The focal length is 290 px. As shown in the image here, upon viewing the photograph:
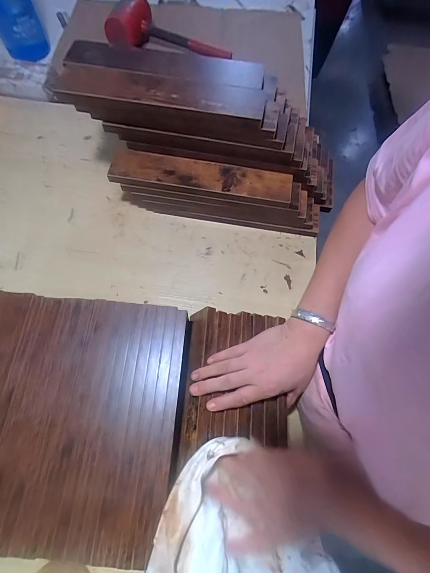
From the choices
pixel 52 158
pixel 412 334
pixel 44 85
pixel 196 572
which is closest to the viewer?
pixel 412 334

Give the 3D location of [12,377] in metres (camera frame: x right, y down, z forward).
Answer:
(-0.274, 0.124, 0.372)

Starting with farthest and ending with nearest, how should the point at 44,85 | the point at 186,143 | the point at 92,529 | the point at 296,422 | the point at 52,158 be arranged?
the point at 44,85 → the point at 52,158 → the point at 186,143 → the point at 296,422 → the point at 92,529

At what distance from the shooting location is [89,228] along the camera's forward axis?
542 mm

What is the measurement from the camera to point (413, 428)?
0.210 metres

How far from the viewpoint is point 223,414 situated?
36.6cm

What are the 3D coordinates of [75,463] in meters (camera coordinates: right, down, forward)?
(-0.172, 0.219, 0.333)

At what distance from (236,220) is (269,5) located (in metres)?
0.777

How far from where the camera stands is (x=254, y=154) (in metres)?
0.488

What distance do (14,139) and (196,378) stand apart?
0.650 m

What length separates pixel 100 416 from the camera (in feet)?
1.168

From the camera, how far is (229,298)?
49.7 cm

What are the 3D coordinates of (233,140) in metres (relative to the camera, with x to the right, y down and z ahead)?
(0.028, -0.228, 0.473)

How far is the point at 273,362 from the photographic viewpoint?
14.33 inches

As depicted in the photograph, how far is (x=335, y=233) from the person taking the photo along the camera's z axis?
0.397m

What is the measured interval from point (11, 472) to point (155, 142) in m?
0.522

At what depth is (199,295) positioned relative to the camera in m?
0.497

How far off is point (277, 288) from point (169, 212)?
250mm

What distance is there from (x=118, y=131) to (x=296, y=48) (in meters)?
0.801

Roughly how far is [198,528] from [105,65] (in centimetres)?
64.8

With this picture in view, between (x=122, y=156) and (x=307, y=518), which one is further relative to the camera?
(x=122, y=156)

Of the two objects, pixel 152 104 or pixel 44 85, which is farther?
pixel 44 85

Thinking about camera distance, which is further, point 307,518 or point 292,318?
point 292,318
